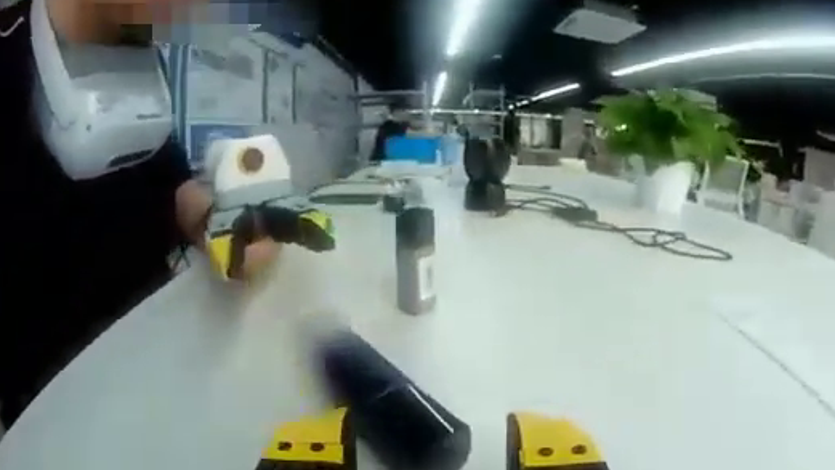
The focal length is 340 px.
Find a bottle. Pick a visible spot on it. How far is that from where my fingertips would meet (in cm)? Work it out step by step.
Where the fingertips would meet: at (473, 393), depth ≈ 12.8 cm
Bottle: at (415, 225), depth ≈ 23.3 cm
Forward = object depth - fingertip depth = 23.3 - 12.8 = 10.5 cm
Right of the fingertips ≈ -3.1 cm
Down from the fingertips ≈ -7.5 cm
Distance = √(forward² + right² + down²) = √(10.5² + (-3.1)² + (-7.5)²) = 13.3 cm
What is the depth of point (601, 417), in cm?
14.7
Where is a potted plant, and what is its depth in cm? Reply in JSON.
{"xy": [672, 133], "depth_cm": 58.1}
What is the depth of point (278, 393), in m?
0.164
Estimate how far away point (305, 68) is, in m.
3.595
